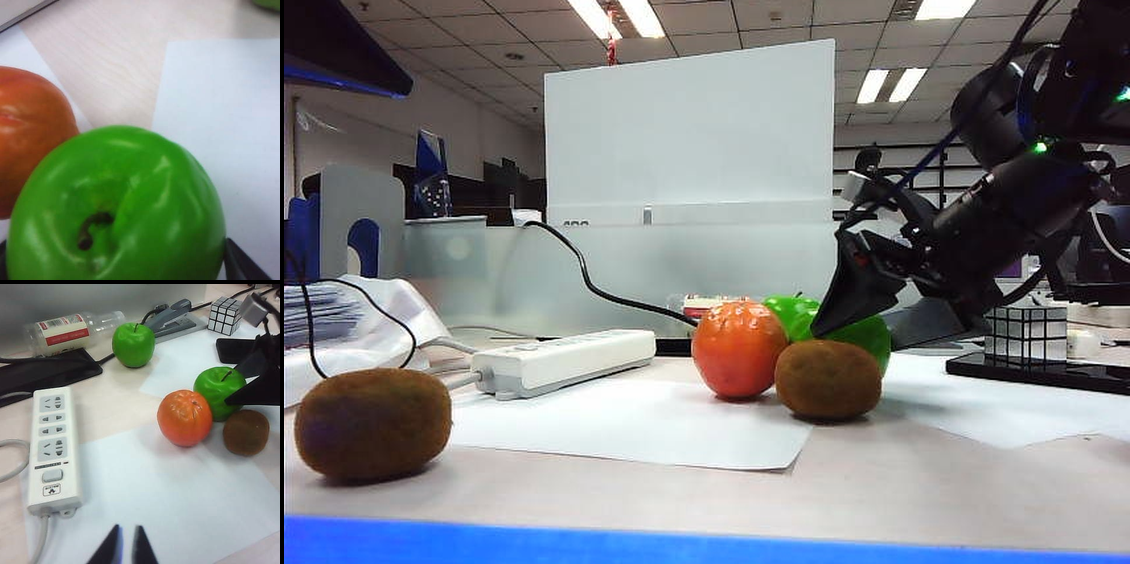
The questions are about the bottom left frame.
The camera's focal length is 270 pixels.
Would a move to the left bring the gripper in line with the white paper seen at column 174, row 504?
no
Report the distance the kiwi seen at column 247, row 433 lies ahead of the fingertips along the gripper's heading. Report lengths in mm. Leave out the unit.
243
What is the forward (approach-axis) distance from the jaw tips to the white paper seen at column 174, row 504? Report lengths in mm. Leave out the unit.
177
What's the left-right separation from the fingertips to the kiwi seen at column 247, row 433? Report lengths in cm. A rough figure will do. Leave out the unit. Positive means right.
13
